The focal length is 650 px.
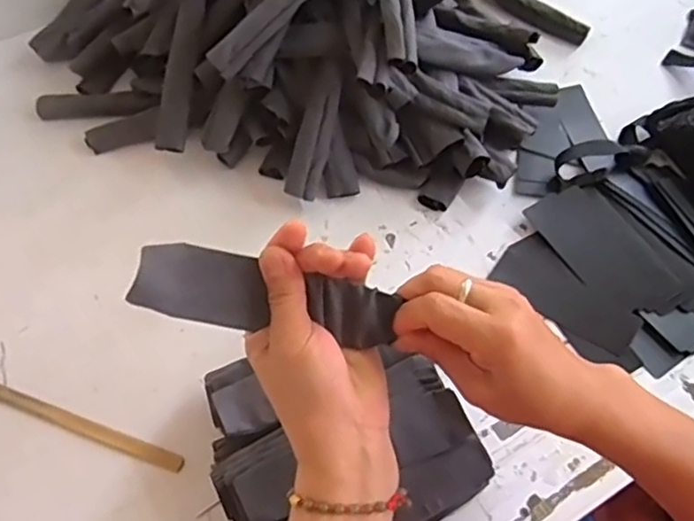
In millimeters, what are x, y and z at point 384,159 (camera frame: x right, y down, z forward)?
(42, -114, 728)

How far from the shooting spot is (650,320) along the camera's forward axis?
24.78 inches

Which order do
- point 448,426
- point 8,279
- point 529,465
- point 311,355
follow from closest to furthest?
point 311,355 < point 448,426 < point 529,465 < point 8,279

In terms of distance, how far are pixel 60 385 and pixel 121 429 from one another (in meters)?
0.078

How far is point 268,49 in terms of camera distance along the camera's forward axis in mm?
672

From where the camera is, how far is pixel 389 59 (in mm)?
625

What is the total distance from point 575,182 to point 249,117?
370 mm

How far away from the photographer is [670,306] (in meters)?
0.632

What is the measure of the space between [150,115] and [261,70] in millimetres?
172

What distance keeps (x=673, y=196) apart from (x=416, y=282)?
448mm

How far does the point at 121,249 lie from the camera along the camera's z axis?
697mm

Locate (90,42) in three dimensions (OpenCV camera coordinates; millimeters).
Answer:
(-318, -271, 819)

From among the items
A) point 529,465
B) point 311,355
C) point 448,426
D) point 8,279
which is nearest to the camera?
point 311,355

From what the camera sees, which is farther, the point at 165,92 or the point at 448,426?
the point at 165,92

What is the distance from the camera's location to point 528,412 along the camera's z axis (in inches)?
14.64

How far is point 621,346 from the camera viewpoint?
624 mm

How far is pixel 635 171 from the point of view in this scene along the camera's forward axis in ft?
2.351

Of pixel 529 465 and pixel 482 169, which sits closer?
pixel 529 465

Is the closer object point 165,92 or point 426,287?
point 426,287

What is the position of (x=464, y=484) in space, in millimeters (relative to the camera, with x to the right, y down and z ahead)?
(94, 178, 516)

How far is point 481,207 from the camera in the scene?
718mm

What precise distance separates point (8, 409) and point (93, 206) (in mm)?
231

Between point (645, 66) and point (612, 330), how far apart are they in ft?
1.334
